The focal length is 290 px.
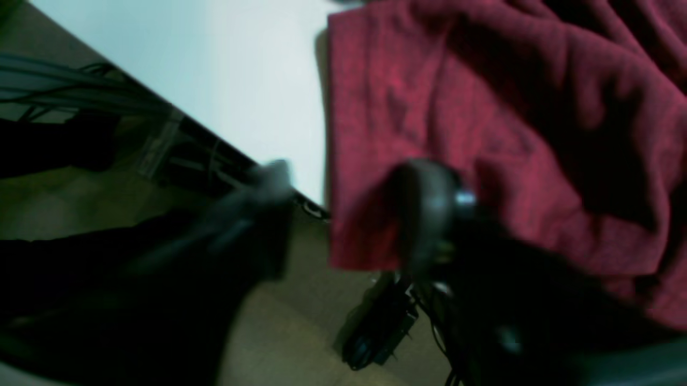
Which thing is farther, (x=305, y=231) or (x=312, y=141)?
(x=305, y=231)

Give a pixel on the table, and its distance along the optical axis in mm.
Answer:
(252, 80), 108 mm

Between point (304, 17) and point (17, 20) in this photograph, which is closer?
point (304, 17)

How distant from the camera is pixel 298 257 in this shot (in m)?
0.919

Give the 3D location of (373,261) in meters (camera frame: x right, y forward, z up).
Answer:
(0.009, 0.107, -0.024)

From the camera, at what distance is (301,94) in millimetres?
108

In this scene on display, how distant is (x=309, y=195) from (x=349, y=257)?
28 millimetres

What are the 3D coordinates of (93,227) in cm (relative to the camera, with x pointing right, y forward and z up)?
(-84.0, 94.7, -10.4)

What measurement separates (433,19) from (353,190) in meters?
0.070

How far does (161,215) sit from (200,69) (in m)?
0.940

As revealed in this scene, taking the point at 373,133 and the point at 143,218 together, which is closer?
the point at 373,133

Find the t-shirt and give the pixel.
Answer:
[483,108]

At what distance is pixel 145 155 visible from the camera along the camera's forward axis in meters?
0.874

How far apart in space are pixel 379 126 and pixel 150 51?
8.9cm

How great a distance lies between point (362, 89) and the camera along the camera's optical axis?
0.108 metres

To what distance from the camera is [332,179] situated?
11.0 centimetres

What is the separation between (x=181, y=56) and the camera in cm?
10.7

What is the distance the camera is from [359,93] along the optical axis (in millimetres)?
108

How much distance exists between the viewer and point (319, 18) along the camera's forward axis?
0.105 meters
